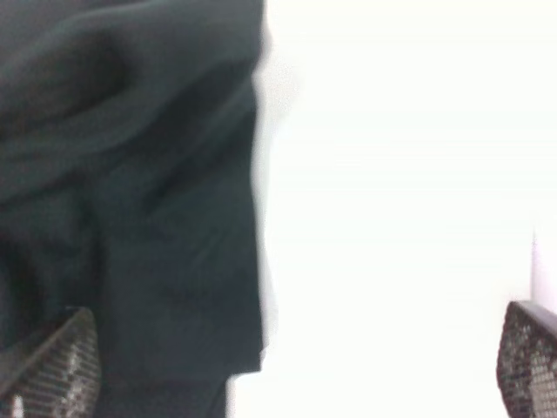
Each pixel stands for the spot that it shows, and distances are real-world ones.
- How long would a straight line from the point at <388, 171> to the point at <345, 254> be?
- about 57 mm
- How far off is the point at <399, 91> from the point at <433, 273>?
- about 115 mm
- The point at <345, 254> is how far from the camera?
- about 314 mm
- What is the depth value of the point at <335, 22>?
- about 300 mm
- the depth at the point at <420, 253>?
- about 332 mm
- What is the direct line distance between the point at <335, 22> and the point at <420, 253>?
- about 148 mm
